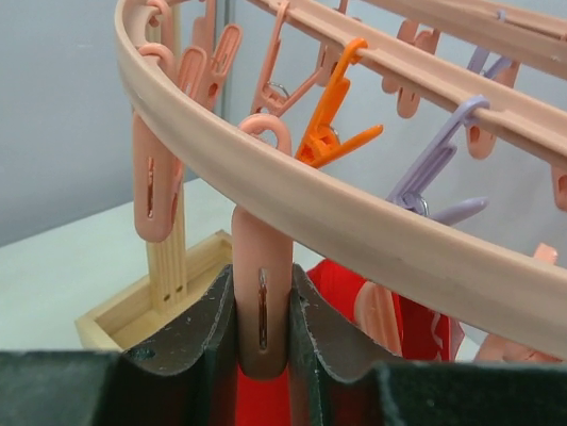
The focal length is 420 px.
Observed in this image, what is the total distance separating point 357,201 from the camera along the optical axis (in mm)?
83

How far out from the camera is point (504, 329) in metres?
0.081

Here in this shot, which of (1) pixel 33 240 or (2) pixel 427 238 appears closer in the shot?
(2) pixel 427 238

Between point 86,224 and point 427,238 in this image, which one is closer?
point 427,238

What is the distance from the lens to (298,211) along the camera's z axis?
0.294ft

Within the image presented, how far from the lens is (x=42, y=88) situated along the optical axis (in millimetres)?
595

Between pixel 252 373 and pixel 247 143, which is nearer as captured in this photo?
pixel 247 143

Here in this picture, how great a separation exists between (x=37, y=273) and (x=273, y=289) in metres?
0.583

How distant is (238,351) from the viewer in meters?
0.116

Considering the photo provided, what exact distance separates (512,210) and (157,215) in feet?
1.509

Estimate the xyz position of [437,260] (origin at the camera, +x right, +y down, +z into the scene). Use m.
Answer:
(0.030, 0.009, 0.081)

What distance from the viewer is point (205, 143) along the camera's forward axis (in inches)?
4.07

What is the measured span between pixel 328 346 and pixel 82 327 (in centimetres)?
45.9

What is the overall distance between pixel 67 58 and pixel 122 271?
320 millimetres

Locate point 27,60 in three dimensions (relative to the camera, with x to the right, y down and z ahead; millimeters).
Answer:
(-353, -210, 564)

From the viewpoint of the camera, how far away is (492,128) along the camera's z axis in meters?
0.146

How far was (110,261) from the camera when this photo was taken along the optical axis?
24.09 inches
